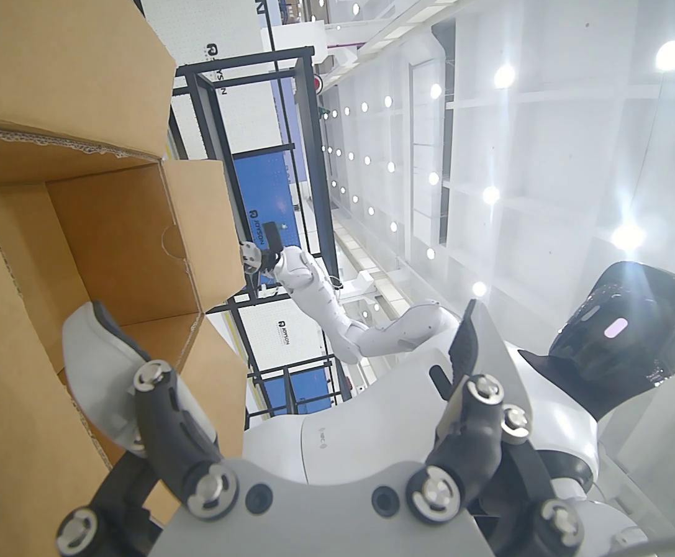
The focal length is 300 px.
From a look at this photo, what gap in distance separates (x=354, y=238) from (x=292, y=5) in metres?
5.76

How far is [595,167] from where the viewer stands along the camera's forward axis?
3.97 meters

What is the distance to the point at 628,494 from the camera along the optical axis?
338.1cm

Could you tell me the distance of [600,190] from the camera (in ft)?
13.03

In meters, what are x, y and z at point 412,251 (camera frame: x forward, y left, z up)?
(7.599, -1.887, 0.668)

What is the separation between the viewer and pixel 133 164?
356 millimetres

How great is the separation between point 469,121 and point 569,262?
301.6cm

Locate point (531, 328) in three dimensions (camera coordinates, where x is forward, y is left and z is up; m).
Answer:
(4.957, -3.230, -0.822)

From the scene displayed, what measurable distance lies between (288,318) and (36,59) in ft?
11.48

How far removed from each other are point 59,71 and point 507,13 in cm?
629.0

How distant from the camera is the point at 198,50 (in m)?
2.30

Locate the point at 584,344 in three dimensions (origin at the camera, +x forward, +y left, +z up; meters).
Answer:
(0.491, -0.411, -0.109)

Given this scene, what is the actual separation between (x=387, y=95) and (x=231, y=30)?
5.74 m

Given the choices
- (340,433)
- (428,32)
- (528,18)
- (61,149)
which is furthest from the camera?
(428,32)

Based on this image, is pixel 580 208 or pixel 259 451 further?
pixel 580 208

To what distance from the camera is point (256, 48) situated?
7.815 feet

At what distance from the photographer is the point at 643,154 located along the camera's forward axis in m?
3.64

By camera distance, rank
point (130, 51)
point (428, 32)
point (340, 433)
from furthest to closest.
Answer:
point (428, 32)
point (340, 433)
point (130, 51)

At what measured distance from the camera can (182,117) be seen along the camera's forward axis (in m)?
2.64

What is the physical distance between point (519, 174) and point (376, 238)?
4.07 meters

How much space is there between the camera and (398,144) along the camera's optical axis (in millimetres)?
7179

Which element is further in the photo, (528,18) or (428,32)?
(428,32)

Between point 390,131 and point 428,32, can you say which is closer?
point 428,32
